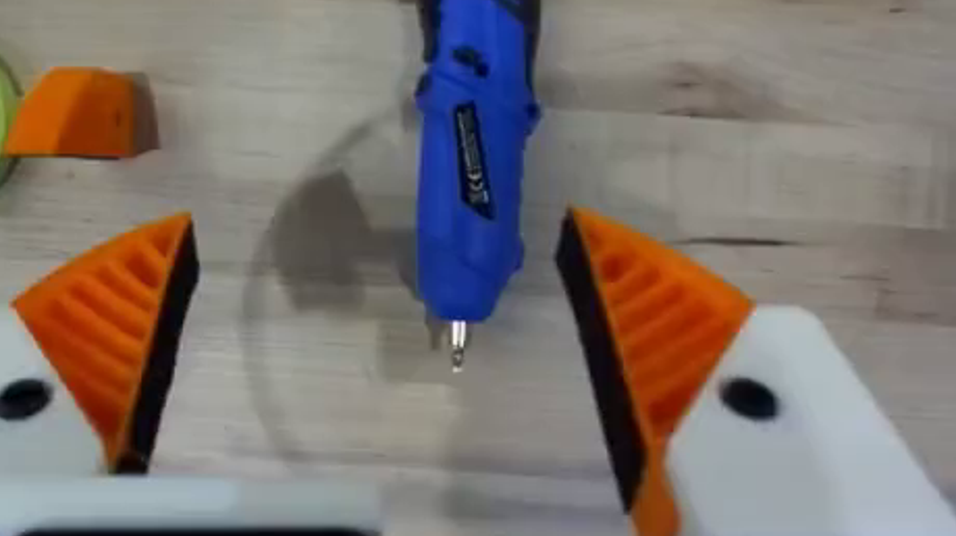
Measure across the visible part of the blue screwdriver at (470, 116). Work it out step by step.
Real span ≈ 5.2 cm
Opposite edges: (422, 116), (539, 116)
Apparent span = 539 - 422 = 117 px
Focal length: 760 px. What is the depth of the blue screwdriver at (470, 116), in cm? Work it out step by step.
Depth = focal length · real span / apparent span = 760 · 5.2 / 117 = 33.8 cm
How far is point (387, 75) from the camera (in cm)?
36.6
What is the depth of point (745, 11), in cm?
36.0
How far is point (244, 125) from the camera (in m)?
0.369
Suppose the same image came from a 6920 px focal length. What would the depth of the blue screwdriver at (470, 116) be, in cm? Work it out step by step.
Depth = focal length · real span / apparent span = 6920 · 5.2 / 117 = 307.6 cm
